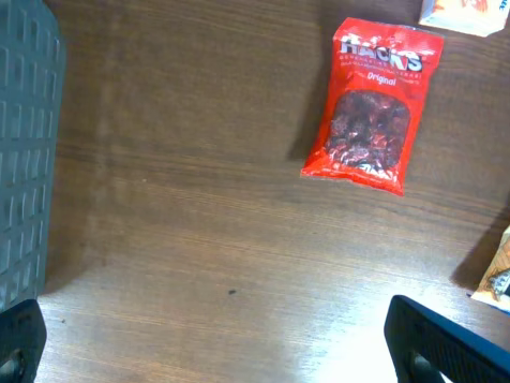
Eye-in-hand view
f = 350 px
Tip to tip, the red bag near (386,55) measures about 158 mm.
